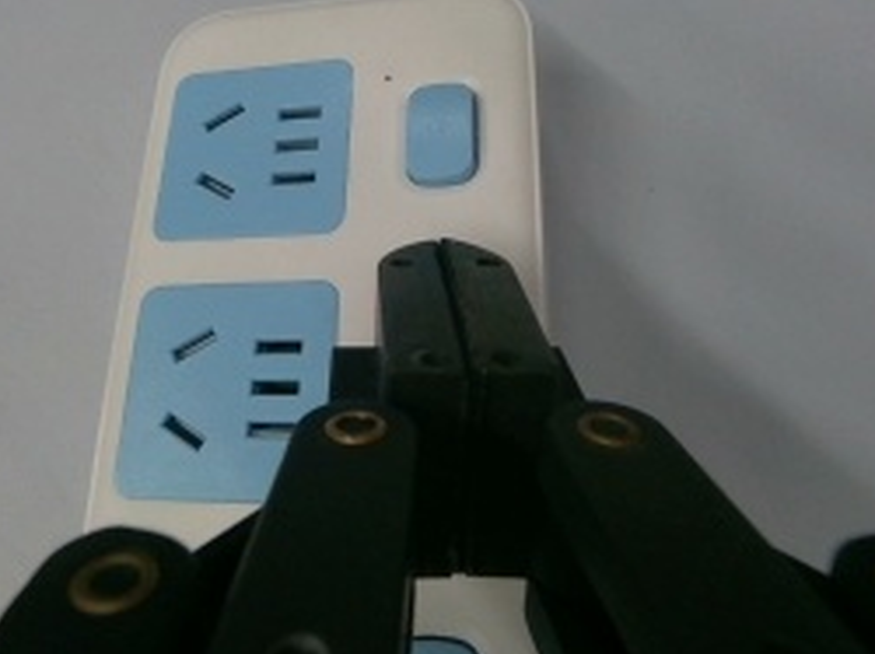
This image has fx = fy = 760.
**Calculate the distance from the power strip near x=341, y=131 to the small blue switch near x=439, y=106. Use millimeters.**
17 mm

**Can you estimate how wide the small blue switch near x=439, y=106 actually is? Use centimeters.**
1.1 cm

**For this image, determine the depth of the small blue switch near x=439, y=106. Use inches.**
5.0 in

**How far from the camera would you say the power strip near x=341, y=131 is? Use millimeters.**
130 mm

